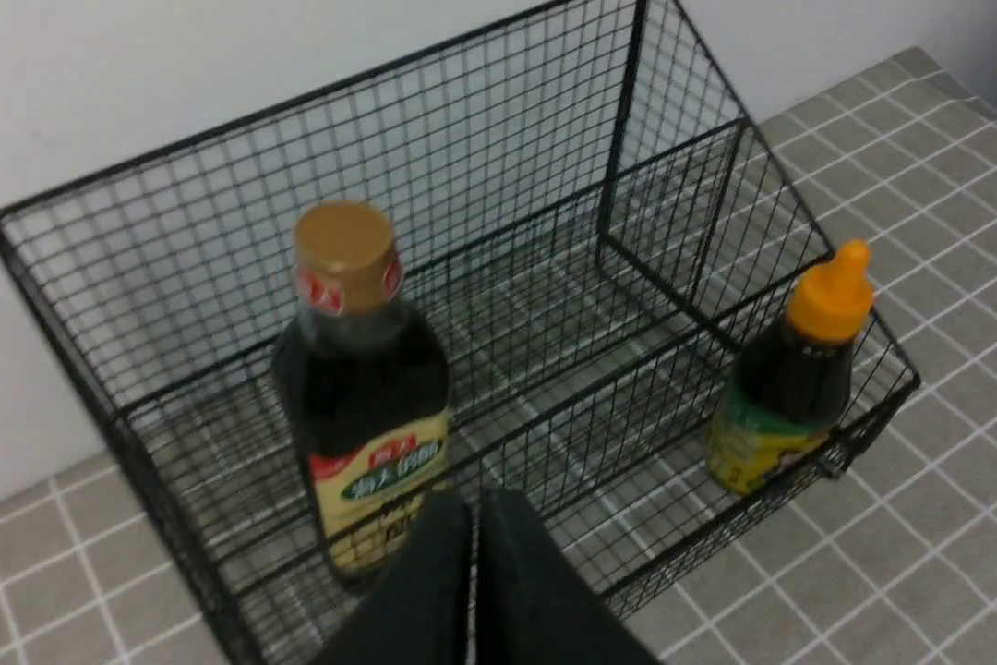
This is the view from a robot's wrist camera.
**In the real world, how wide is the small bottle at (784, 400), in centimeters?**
5.4 centimeters

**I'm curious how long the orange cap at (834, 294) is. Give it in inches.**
1.9 inches

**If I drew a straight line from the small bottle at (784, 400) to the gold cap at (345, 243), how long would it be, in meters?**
0.254 meters

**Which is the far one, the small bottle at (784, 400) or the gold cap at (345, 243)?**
the small bottle

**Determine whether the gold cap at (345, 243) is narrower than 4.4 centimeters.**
yes

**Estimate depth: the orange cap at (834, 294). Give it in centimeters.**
37.2 centimeters

